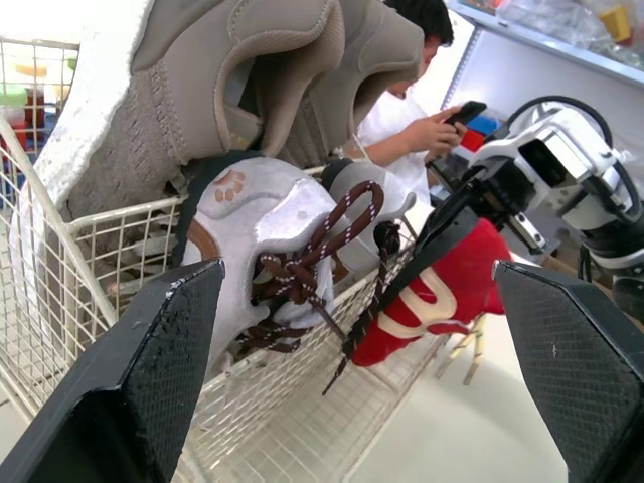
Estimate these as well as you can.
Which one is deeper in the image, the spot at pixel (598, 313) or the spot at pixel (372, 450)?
spot at pixel (372, 450)
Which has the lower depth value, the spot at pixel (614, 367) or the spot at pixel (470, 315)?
spot at pixel (614, 367)
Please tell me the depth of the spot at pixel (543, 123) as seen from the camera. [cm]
25.9
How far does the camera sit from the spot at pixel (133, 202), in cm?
18.3
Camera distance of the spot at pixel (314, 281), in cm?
16.2
